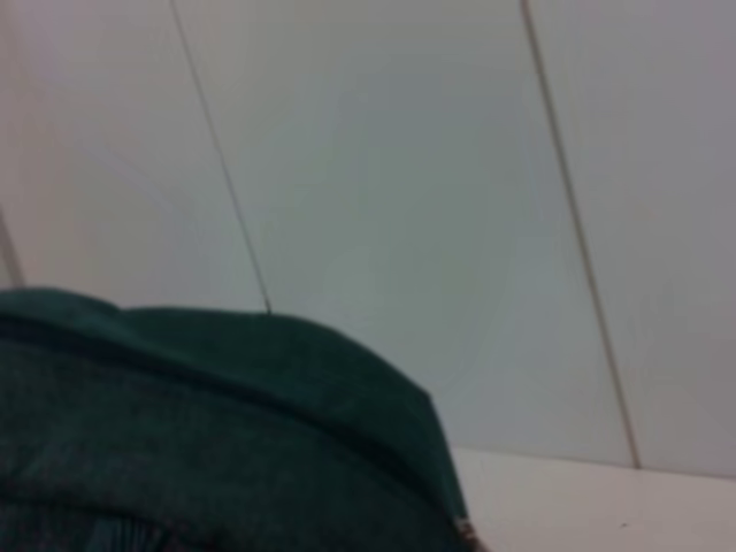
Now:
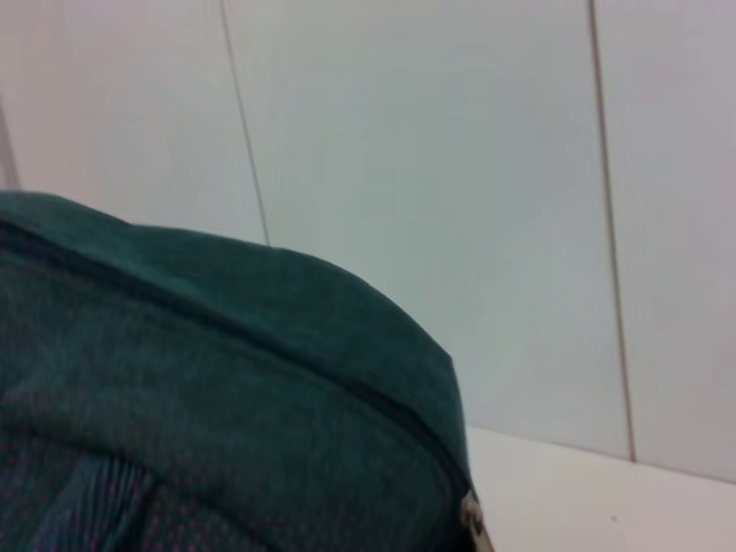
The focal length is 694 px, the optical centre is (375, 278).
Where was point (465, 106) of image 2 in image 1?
[441, 145]
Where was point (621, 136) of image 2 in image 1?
[588, 160]
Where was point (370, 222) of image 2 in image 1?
[364, 260]
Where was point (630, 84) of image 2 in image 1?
[590, 112]
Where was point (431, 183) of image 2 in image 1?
[418, 219]
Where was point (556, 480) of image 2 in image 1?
[565, 493]
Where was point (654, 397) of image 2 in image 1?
[649, 403]
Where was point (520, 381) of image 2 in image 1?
[521, 400]
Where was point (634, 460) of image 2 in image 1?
[638, 467]
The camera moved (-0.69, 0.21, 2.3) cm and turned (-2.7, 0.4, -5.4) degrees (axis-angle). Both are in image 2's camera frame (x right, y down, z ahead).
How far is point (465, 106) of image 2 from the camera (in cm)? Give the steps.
Match in image 1: (441, 145)
Lens distortion: small
Without the rotation = (441, 145) rotated by (2.7, -0.4, 5.4) degrees = (451, 118)
Disparity in x = 451 - 465 = -14 px
Pixels from centre = 451 - 375 = 76 px
Depth = (focal length * move right - pixels from centre * move ahead) / disparity = (694 * (-0.69) - 76 * 2.3) / (-14) = (-478.86 - 174.8) / (-14) = -653.66 / (-14) = 46.7 cm
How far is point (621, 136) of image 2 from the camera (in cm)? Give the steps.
Match in image 1: (588, 160)
Lens distortion: small
Without the rotation = (588, 160) rotated by (2.7, -0.4, 5.4) degrees = (596, 147)
Disparity in x = 596 - 621 = -25 px
Pixels from centre = 596 - 375 = 221 px
Depth = (focal length * move right - pixels from centre * move ahead) / disparity = (694 * (-0.69) - 221 * 2.3) / (-25) = (-478.86 - 508.3) / (-25) = -987.16 / (-25) = 39.5 cm
